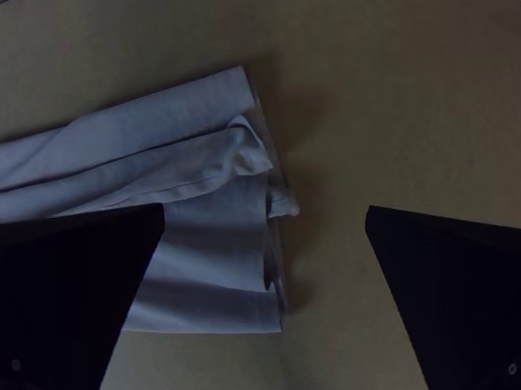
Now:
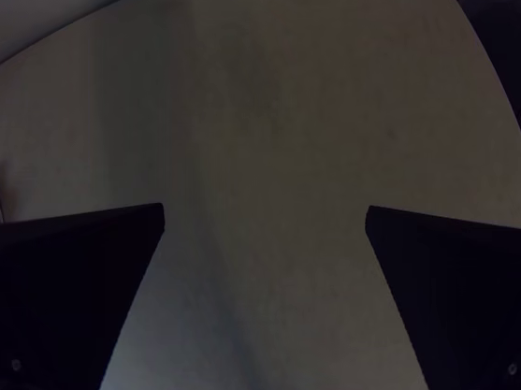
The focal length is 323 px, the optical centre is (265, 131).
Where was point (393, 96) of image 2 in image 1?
[476, 126]
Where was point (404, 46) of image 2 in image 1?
[491, 77]
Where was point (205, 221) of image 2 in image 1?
[280, 223]
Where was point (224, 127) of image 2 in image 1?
[316, 124]
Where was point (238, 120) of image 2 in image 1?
[333, 119]
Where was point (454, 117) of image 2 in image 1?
[517, 157]
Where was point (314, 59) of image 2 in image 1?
[414, 70]
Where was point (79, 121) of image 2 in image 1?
[131, 80]
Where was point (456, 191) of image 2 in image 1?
[505, 225]
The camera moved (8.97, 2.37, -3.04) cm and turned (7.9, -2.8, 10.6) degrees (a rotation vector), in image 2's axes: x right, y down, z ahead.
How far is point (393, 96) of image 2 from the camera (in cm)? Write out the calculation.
Match in image 1: (476, 126)
Lens distortion: too large to triangulate
Depth by eye ≈ 27.3 cm
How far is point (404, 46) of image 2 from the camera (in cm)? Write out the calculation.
Match in image 1: (491, 77)
Lens distortion: too large to triangulate
Depth by eye ≈ 28.4 cm
